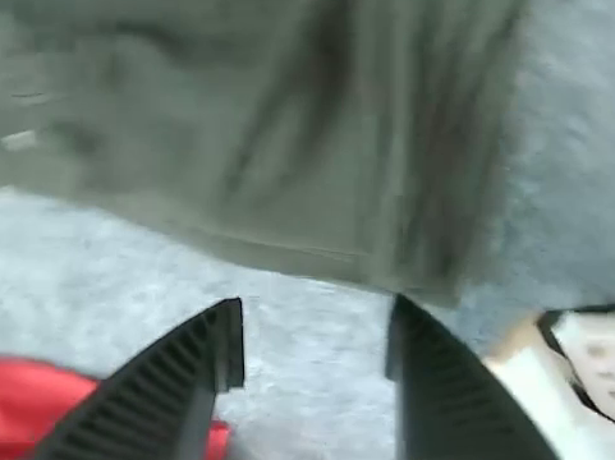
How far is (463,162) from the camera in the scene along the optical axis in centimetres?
19.5

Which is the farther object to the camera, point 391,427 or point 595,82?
point 391,427

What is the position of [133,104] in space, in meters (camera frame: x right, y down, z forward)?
(-0.060, -0.044, 0.197)

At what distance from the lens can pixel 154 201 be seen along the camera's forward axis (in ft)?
0.68

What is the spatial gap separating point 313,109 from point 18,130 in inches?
4.27

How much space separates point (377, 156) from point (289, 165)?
3.0 centimetres

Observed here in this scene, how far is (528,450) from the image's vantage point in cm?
8.4

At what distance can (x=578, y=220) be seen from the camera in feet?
0.65

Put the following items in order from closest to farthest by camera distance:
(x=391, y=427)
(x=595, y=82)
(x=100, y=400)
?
(x=100, y=400) → (x=595, y=82) → (x=391, y=427)

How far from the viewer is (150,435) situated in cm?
9.0

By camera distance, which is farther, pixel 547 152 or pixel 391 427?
pixel 391 427

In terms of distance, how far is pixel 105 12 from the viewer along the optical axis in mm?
189

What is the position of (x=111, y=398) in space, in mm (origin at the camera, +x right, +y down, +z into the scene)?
(-33, 28, 96)

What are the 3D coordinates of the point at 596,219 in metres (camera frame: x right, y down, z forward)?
(0.095, -0.004, 0.197)

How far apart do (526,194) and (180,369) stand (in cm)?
13.7

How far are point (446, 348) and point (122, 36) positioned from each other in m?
0.15

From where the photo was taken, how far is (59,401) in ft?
0.78

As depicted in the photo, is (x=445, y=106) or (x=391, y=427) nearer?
(x=445, y=106)

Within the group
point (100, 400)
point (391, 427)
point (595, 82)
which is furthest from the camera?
point (391, 427)

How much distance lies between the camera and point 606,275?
20.2 centimetres

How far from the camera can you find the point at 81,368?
238mm

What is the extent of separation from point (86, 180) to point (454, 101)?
132 mm

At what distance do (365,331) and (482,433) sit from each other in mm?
130
